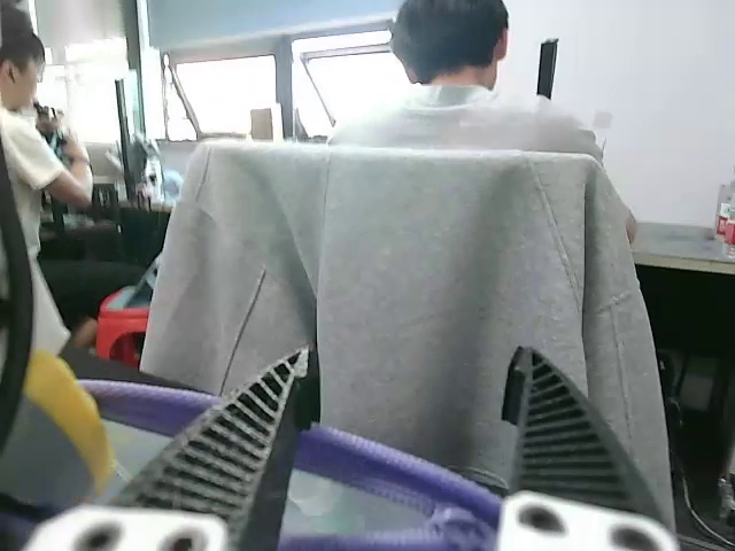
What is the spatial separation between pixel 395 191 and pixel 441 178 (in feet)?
0.149

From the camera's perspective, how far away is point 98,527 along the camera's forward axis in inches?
2.85

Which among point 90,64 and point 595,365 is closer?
point 595,365

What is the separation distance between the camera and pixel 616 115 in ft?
5.703

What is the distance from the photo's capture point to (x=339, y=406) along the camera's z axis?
0.543 metres

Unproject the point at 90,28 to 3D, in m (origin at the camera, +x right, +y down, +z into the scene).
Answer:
(-1.533, -1.382, 2.957)

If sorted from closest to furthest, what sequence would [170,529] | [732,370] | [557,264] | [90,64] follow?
1. [170,529]
2. [557,264]
3. [732,370]
4. [90,64]

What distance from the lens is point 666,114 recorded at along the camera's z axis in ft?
5.472

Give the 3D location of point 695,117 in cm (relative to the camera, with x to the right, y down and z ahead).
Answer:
(104.3, -48.2, 162.9)

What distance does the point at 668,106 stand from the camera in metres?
1.662

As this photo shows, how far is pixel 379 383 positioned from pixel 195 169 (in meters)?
0.315

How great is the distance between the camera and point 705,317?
4.314 ft

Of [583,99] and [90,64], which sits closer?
[583,99]

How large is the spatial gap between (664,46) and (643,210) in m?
0.516

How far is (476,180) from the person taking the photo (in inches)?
18.30

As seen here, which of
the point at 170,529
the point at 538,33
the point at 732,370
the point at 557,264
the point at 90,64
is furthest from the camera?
the point at 90,64

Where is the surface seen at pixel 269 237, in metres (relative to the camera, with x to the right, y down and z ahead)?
(-0.102, -0.039, 0.577)

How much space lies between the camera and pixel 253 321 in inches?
23.20

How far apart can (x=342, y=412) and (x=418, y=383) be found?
0.085 meters

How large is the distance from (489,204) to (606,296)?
0.130m

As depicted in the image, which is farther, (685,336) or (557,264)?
(685,336)

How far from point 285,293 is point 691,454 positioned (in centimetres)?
132.5

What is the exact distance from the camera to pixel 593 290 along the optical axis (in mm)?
462
